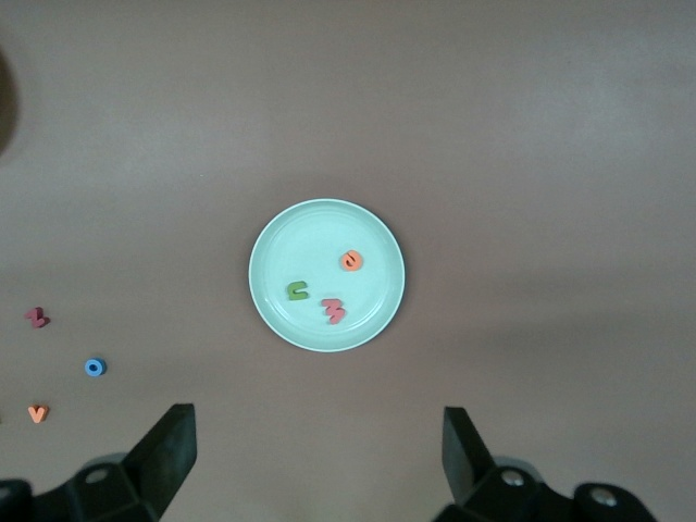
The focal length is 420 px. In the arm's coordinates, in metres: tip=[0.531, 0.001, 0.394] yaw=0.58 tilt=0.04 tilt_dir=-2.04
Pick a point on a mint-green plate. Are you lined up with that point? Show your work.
Mint-green plate: pixel (302, 244)
Going straight down, the gripper lands at: (349, 267)
Gap right in the image ≈ -0.061 m
Gap up in the image ≈ 0.031 m
Image right, in the arm's axes = (cos(yaw), sin(yaw)) = (cos(0.58), sin(0.58)) = (0.836, 0.548)
Image up, in the arm's axes = (-sin(yaw), cos(yaw)) = (-0.548, 0.836)
Move = gap right × image right + gap up × image up = -0.061 × (0.836, 0.548) + 0.031 × (-0.548, 0.836) = (-0.068, -0.008) m
New position = tip + move = (0.531, 0.001) + (-0.068, -0.008) = (0.463, -0.007) m
Length of the move = √((-0.068)² + (-0.008)²) = 0.068 m
Lined up (within 0.02 m)? 0.068 ≥ 0.02, so no
